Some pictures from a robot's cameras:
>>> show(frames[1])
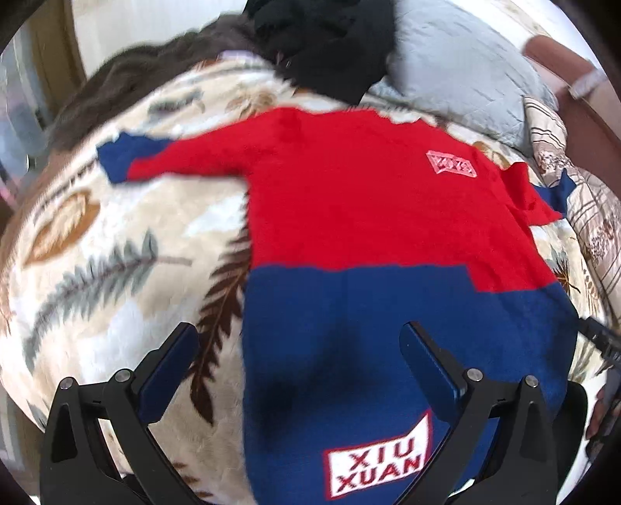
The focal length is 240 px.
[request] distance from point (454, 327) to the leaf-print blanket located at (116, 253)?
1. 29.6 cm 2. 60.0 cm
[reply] 1
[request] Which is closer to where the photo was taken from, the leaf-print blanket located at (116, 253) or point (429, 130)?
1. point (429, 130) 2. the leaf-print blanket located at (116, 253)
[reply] 2
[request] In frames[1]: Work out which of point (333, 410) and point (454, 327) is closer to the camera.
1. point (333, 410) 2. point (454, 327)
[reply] 1
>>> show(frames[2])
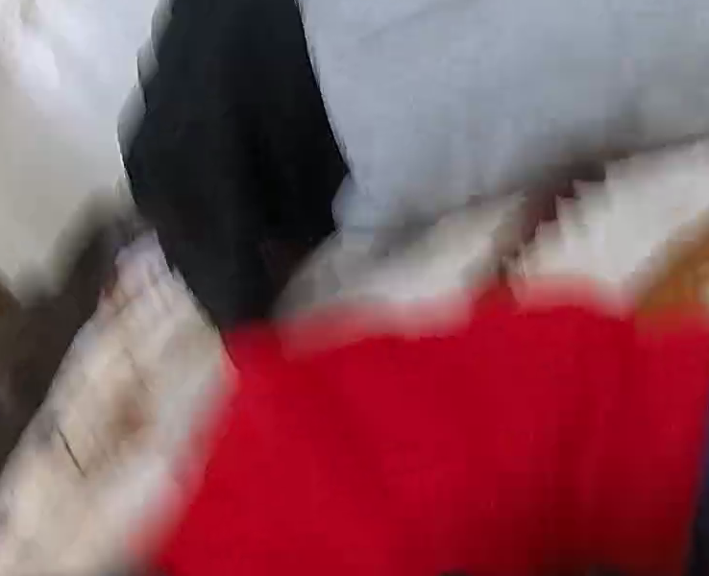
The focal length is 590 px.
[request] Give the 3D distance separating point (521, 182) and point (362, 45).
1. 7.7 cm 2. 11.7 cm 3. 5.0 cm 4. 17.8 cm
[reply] 2
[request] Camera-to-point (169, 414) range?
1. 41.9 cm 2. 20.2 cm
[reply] 1
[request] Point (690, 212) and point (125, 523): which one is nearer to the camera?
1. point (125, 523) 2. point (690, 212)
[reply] 2
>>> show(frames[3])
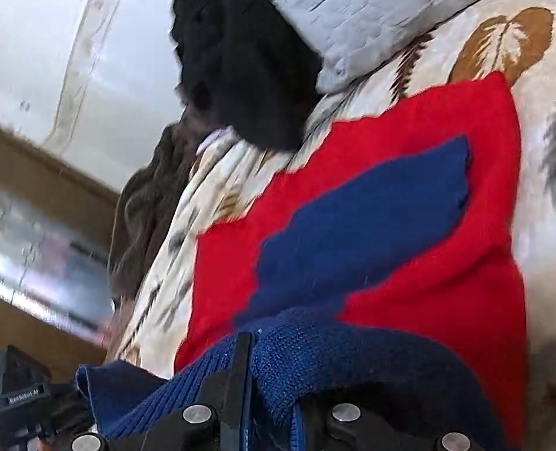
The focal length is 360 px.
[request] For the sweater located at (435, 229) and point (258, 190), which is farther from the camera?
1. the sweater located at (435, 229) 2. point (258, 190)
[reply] 2
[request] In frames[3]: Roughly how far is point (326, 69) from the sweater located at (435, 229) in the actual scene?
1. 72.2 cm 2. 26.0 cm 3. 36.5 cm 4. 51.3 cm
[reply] 3
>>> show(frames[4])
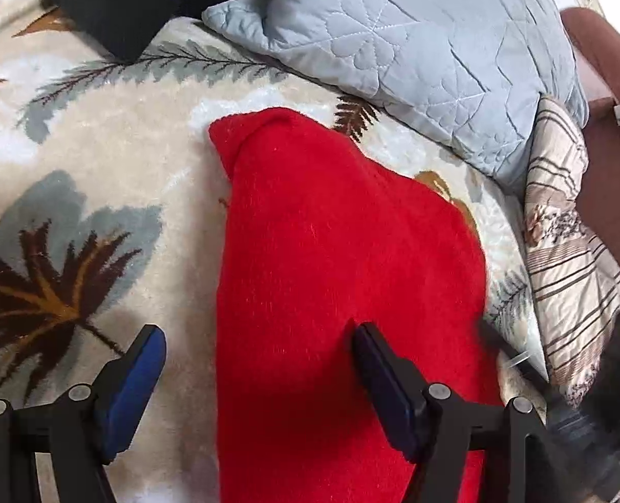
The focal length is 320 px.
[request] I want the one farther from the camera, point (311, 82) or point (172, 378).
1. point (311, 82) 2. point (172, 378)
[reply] 1
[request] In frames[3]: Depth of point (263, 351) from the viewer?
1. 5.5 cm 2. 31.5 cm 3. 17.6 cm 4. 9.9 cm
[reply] 4
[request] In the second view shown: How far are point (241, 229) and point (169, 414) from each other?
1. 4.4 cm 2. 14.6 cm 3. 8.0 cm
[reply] 2
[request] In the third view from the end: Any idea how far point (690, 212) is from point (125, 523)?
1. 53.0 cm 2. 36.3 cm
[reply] 2
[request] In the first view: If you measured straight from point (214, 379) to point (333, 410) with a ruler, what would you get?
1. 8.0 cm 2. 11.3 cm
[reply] 1
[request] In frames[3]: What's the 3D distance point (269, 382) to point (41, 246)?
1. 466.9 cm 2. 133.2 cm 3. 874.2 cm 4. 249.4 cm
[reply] 2
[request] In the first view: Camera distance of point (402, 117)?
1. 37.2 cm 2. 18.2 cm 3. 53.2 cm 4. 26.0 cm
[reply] 1
